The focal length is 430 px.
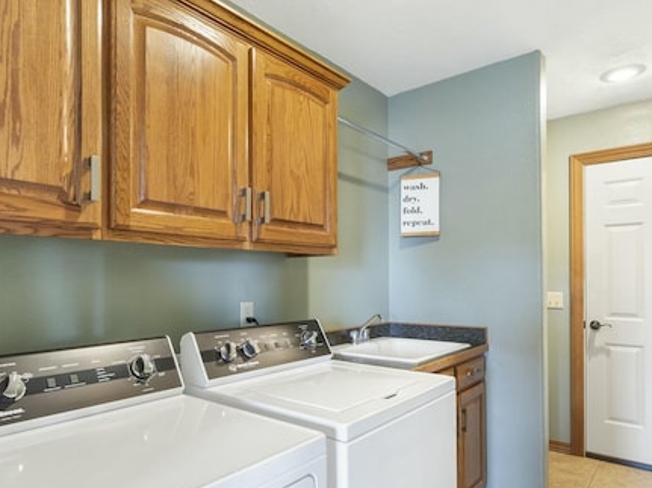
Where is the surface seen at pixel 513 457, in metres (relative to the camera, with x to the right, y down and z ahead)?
(0.99, 1.13, 2.20)

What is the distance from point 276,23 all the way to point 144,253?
1.26 metres

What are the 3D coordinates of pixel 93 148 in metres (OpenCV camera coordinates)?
(-0.58, -0.23, 1.11)

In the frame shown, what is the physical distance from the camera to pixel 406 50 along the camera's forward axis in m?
2.29

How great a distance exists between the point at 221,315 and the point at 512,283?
151 centimetres

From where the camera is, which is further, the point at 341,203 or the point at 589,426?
the point at 589,426

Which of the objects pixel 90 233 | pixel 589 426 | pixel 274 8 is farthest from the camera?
pixel 589 426

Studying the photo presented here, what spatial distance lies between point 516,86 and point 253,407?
2089 millimetres

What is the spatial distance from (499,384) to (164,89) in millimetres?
2100

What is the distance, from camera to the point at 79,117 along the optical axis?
1.09 m

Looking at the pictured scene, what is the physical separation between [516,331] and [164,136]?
1.92 meters

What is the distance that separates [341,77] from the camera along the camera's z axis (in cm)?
187

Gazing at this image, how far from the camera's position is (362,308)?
8.18ft

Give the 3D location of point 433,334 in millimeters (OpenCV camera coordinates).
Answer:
(632, 538, 2507)

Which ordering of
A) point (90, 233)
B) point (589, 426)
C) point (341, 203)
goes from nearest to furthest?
point (90, 233) → point (341, 203) → point (589, 426)

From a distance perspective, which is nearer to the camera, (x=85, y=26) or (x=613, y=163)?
(x=85, y=26)

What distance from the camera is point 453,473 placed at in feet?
4.61

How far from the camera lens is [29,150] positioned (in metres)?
1.00

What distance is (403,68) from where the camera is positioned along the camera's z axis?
8.14 feet

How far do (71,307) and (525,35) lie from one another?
7.41 ft

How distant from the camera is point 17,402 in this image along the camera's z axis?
38.6 inches

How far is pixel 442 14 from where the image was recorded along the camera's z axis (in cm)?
199

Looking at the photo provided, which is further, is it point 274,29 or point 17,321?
point 274,29
